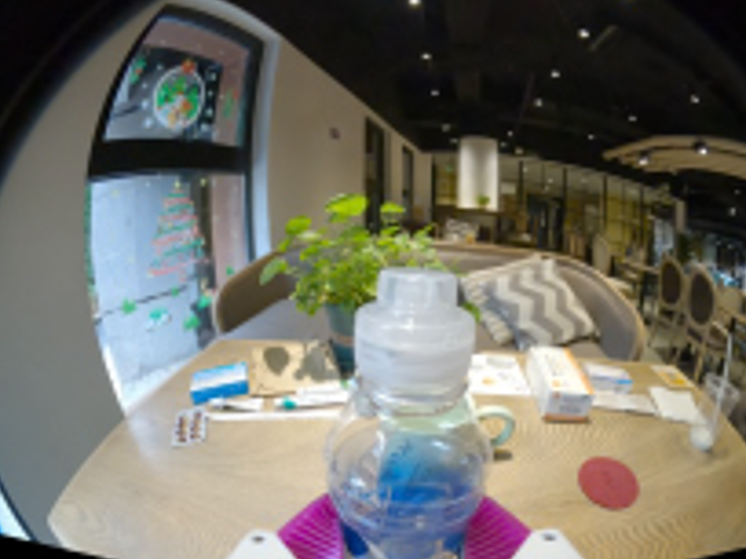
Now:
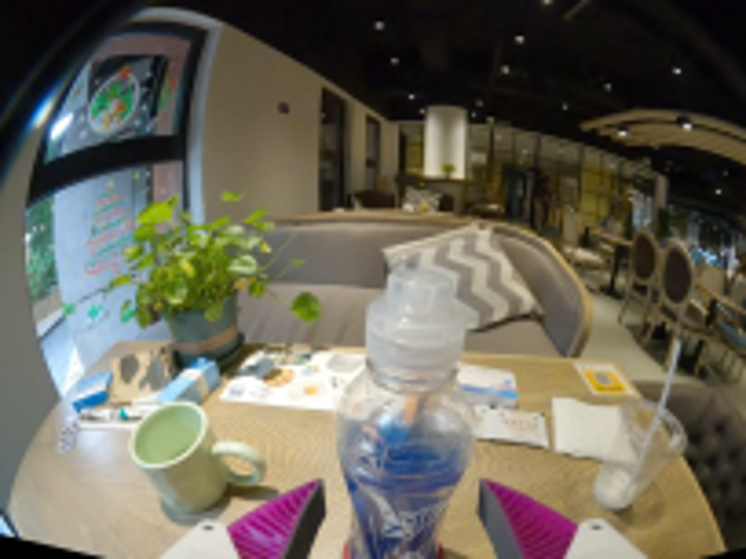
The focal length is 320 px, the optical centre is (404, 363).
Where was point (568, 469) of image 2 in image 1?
[672, 427]
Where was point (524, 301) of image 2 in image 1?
[586, 324]
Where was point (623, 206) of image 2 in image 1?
[644, 233]
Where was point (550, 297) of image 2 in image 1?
[606, 321]
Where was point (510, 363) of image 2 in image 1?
[612, 365]
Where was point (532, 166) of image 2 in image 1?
[557, 196]
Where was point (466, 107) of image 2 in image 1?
[496, 138]
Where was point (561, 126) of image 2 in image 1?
[585, 155]
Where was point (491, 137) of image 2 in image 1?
[520, 167]
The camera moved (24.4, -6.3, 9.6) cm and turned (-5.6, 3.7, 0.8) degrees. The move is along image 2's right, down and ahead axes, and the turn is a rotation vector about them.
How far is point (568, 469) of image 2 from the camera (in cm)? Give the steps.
In image 1: (672, 427)
Lens distortion: too large to triangulate
Depth by eye ≈ 33.6 cm
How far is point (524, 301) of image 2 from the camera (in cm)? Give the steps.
In image 1: (586, 324)
Lens distortion: too large to triangulate
Depth by eye ≈ 115.4 cm
